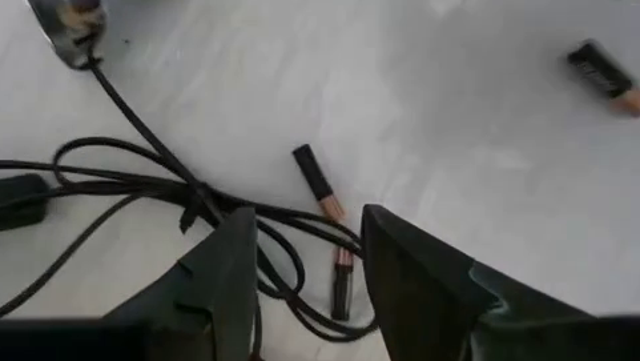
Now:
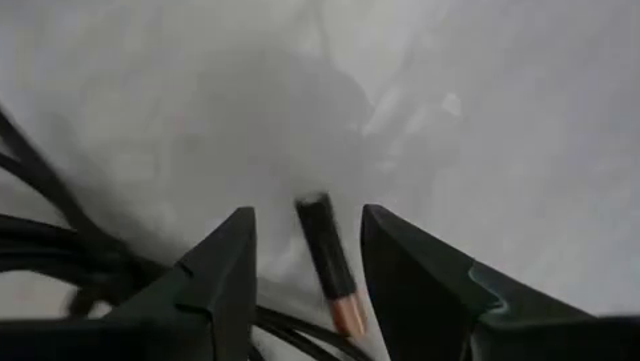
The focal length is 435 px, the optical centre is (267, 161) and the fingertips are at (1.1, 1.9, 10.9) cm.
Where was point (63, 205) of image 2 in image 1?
[175, 170]
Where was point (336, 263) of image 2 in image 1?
[319, 177]
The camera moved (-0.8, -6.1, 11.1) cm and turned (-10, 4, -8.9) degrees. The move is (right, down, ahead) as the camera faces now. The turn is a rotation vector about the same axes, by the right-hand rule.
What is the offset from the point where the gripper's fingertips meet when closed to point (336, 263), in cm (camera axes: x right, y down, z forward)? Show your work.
Same point in image 1: (319, 177)
Lens distortion: small
Corrected for the turn = (319, 177) rotated by (10, -4, 8.9) degrees = (292, 107)
Shift in y = 107 - 263 = -156 px
Pixels from centre = 107 - 161 = -54 px
Depth = (focal length * move down - pixels from centre * move ahead) / shift = (435 * (-6.1) - (-54) * 11.1) / (-156) = (-2653.5 - (-599.4)) / (-156) = -2054.1 / (-156) = 13.2 cm
Right of the camera = (x - centre x) * depth / focal length = (336 - 267) * 13.2 / 435 = 2.1 cm
Down from the camera = (y - centre y) * depth / focal length = (263 - 161) * 13.2 / 435 = 3.1 cm
Offset = (right, down, depth) - fingertips = (2.1, 3.1, 13.2) - (1.1, 1.9, 10.9) = (1.0, 1.2, 2.3) cm
Between the fingers? no
